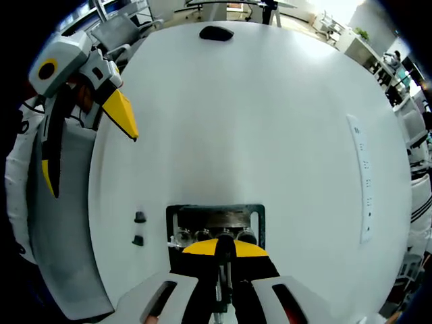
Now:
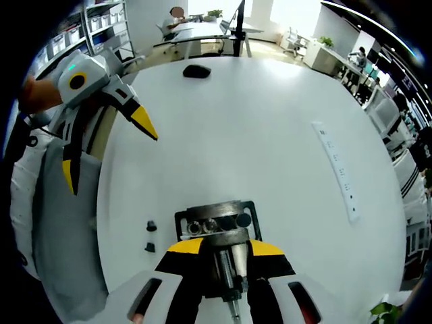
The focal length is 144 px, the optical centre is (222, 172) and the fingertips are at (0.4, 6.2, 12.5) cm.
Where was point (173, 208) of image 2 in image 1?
[167, 200]
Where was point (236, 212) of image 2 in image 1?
[241, 225]
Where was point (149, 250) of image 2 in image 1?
[136, 243]
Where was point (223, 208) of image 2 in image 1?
[226, 218]
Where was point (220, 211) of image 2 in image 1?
[220, 221]
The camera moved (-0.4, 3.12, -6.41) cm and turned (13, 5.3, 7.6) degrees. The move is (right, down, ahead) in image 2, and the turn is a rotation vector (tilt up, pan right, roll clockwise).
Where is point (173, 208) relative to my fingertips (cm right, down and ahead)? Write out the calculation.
Same point in image 1: (167, 200)
Lens distortion: small
With the camera's turn undone = (167, 200) rotated by (-13, -5.3, -7.6) degrees = (153, 247)
Disparity in y = 247 - 208 = 39 px
Pixels from centre = 247 - 172 = 75 px
Depth = (focal length * move down - pixels from centre * move ahead) / disparity = (144 * 3.12 - 75 * (-6.41)) / 39 = (449.28 - (-480.75)) / 39 = 930.03 / 39 = 23.8 cm
Right of the camera: about -8.6 cm
Down from the camera: about 6.3 cm
Offset = (right, down, depth) - fingertips = (-8.6, 6.3, 23.8) - (0.4, 6.2, 12.5) = (-9.0, 0.1, 11.3) cm
Between the fingers? no
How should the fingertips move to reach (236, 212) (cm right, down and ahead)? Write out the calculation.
Same point in image 1: (241, 225)
Lens distortion: small
With the camera's turn undone = (241, 225) rotated by (-13, -5.3, -7.6) degrees = (239, 263)
Disparity in y = 263 - 212 = 51 px
Pixels from centre = 263 - 172 = 91 px
Depth = (focal length * move down - pixels from centre * move ahead) / disparity = (144 * 3.12 - 91 * (-6.41)) / 51 = (449.28 - (-583.31)) / 51 = 1032.59 / 51 = 20.2 cm
Right of the camera: about 2.1 cm
Down from the camera: about 5.9 cm
Offset = (right, down, depth) - fingertips = (2.1, 5.9, 20.2) - (0.4, 6.2, 12.5) = (1.7, -0.3, 7.7) cm
Between the fingers? no
